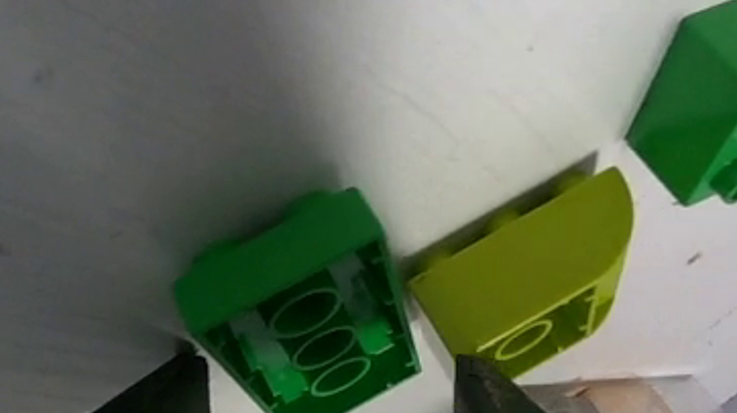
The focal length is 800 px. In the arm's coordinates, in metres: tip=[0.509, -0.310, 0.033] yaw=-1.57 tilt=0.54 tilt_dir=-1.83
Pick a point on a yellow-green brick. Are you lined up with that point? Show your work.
Yellow-green brick: at (522, 291)
Spot straight below the gripper: (325, 367)
Gap right in the image ≈ 0.039 m
Gap up in the image ≈ 0.005 m
Image right, in the arm's axes = (cos(yaw), sin(yaw)) = (cos(-1.57), sin(-1.57)) = (0.001, -1.000)
Image up, in the arm's axes = (-sin(yaw), cos(yaw)) = (1.000, 0.001)
Move = gap right × image right + gap up × image up = 0.039 × (0.001, -1.000) + 0.005 × (1.000, 0.001) = (0.005, -0.039) m
New position = tip + move = (0.509, -0.310) + (0.005, -0.039) = (0.514, -0.349) m
Length of the move = √(0.005² + (-0.039)²) = 0.039 m
Lined up (within 0.02 m)? 0.039 ≥ 0.02, so no
